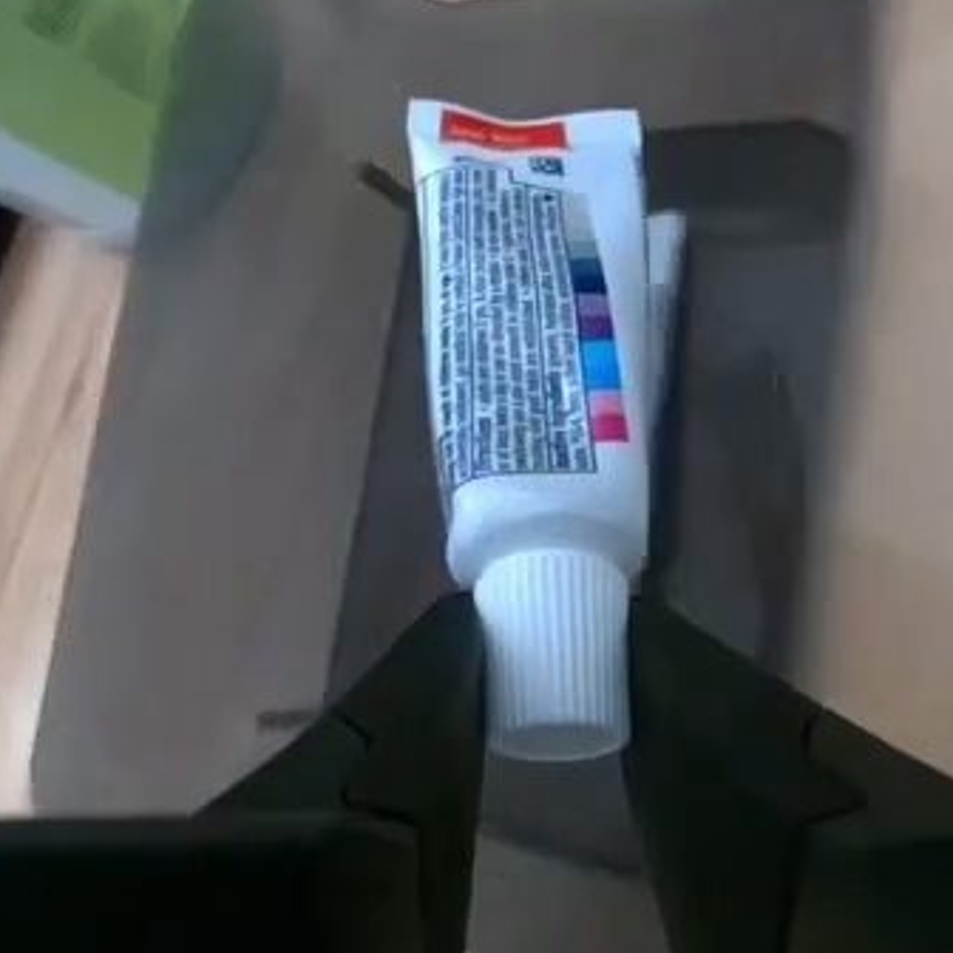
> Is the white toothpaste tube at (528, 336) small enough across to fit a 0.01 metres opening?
no
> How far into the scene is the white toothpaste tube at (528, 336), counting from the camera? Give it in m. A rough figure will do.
approximately 0.11 metres
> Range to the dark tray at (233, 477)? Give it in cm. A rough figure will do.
approximately 23 centimetres
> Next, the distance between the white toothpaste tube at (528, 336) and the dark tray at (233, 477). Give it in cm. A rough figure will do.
approximately 13 centimetres
